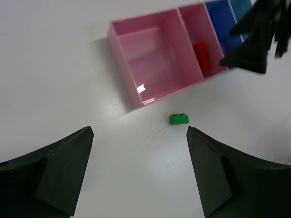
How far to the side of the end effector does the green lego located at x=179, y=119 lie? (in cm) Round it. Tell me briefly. About 8 cm to the right, I think.
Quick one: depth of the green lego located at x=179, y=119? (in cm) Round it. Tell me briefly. Close to 40 cm.
